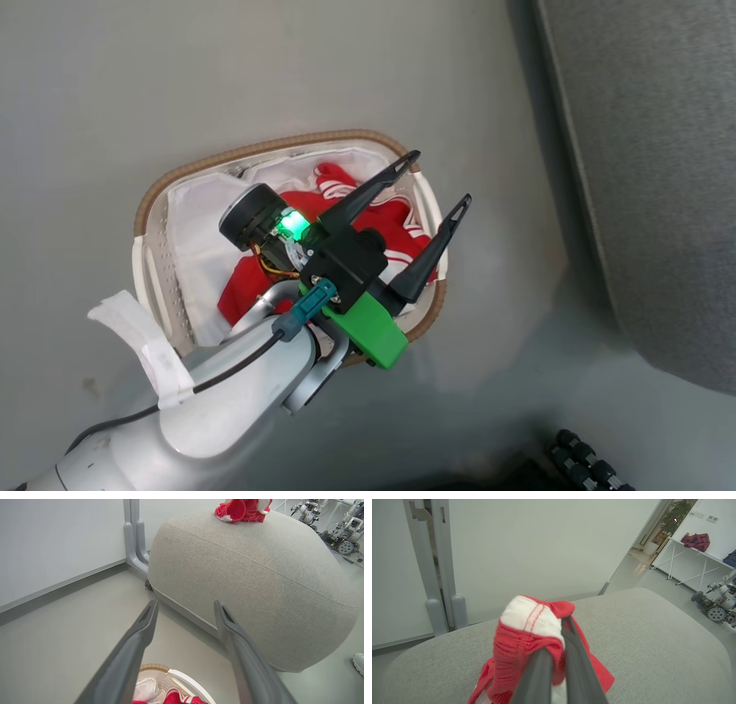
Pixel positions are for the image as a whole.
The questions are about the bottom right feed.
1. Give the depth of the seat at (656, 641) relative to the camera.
0.40 m
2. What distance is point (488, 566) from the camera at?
0.47 m
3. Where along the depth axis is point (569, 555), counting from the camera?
0.65 m
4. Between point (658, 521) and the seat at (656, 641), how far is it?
4.57 m
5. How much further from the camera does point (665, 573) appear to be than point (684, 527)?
0.47 m
